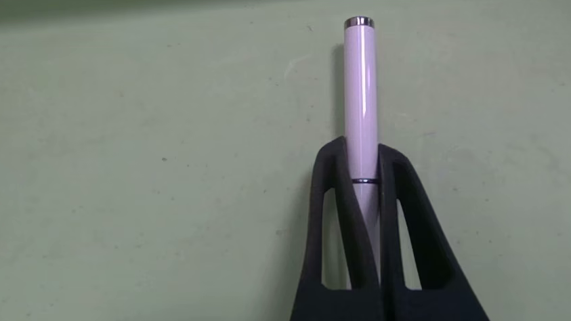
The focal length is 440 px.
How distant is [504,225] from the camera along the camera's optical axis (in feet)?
0.39

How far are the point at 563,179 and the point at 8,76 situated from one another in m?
0.17

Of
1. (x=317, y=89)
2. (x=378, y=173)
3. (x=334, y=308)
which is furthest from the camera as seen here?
(x=317, y=89)

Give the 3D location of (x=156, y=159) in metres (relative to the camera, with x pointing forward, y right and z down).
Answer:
(0.133, -0.037, 0.000)

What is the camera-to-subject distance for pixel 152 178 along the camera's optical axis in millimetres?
132

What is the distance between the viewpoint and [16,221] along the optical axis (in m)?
0.13

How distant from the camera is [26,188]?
13.5 cm

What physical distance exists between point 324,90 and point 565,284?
8.9cm

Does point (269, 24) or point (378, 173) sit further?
point (269, 24)

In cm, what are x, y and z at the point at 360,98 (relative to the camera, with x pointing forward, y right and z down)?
(11.5, 2.0, -1.6)

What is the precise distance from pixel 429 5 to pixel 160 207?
0.337 feet

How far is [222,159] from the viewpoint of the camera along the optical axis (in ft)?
0.43

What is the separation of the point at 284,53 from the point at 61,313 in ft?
0.32

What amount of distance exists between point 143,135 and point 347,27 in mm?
68

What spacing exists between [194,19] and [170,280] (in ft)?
0.26

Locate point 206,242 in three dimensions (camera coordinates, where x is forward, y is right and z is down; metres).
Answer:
(0.126, -0.022, 0.023)

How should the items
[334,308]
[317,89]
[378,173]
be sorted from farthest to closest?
[317,89] > [378,173] > [334,308]

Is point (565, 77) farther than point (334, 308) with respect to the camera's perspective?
Yes

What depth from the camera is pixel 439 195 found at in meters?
0.12

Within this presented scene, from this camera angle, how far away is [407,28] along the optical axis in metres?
0.13

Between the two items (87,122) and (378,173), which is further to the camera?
(87,122)

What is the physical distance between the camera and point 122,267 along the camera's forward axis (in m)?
0.13

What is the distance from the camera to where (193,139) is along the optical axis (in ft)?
0.44
